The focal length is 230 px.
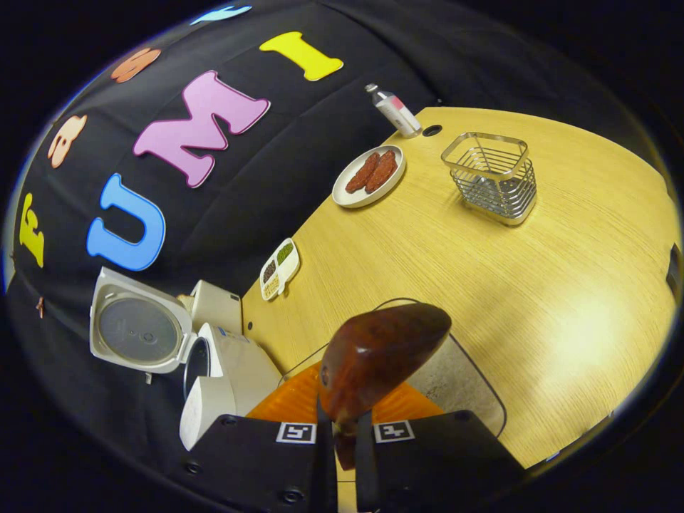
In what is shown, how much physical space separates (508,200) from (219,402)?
42.5cm

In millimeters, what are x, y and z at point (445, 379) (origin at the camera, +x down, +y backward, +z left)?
(152, -197, -114)

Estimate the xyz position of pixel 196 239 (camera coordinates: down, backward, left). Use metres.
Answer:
(-0.064, -0.629, 0.471)

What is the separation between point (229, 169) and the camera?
571 millimetres

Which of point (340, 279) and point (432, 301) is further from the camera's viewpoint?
point (340, 279)

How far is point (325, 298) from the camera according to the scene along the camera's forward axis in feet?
1.39

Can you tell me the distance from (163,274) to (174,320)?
39.1 cm

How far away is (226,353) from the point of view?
29.2cm

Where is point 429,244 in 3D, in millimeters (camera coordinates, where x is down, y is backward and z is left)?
(-22, -322, -131)

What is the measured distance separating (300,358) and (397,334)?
38.5cm

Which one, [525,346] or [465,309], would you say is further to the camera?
[465,309]

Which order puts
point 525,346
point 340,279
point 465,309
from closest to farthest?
point 525,346
point 465,309
point 340,279

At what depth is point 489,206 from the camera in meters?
0.24

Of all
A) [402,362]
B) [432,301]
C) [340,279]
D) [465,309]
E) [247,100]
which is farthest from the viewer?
[247,100]

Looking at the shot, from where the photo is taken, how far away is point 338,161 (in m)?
0.69

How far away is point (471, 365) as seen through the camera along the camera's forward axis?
0.621ft

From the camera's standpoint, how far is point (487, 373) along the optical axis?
0.17 meters

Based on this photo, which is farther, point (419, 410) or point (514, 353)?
point (514, 353)

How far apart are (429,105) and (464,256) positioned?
0.84m

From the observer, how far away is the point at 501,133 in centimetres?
29.6

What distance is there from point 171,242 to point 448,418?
0.81 m

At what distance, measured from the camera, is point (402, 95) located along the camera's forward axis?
625 mm

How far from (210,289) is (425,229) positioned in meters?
0.61
